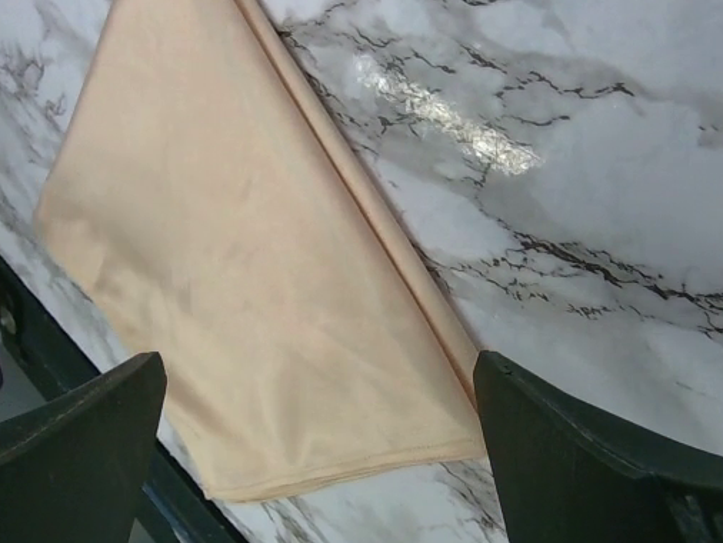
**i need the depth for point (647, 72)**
143 mm

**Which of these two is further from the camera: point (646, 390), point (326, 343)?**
point (326, 343)

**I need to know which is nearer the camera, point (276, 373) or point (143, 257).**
point (276, 373)

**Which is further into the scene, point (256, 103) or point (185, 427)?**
point (185, 427)

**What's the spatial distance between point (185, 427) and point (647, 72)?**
339 mm

